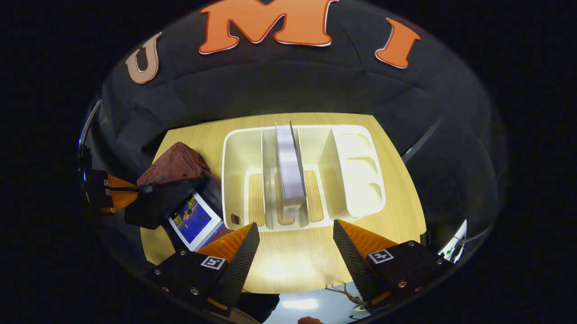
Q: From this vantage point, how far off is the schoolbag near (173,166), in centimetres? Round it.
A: 35 centimetres
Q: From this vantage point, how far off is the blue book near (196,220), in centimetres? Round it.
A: 30 centimetres
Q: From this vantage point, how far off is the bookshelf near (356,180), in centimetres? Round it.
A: 28 centimetres
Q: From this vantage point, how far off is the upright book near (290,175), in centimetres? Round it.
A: 20 centimetres
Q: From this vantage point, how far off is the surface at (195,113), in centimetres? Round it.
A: 49 centimetres
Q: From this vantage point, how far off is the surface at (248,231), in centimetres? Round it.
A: 12 centimetres
